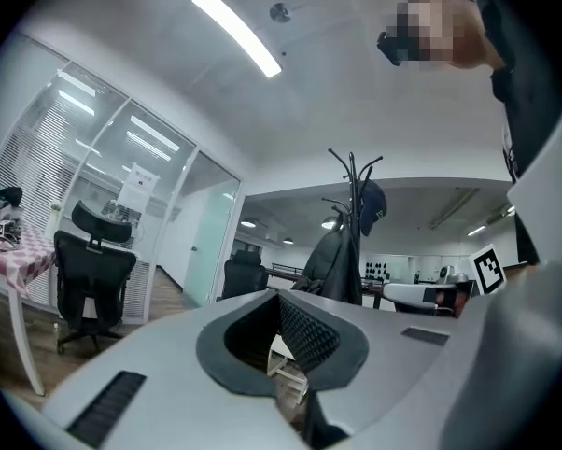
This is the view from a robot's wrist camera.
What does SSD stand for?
Solid-state drive
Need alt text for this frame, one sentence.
Wide-angle gripper view of an office with glass partitions, black office chairs and bright ceiling lights.
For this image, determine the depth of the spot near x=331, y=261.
roughly 0.47 metres
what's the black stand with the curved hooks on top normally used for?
It's used for hanging up coats, hats and similar items.
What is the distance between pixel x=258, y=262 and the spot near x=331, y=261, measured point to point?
roughly 1.30 metres
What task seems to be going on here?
No clear task is visible; the gripper is just being held up in an office with nothing obvious in its grasp.
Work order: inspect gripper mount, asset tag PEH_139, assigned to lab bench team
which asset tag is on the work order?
PEH_139
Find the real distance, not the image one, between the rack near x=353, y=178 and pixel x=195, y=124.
roughly 2.02 metres
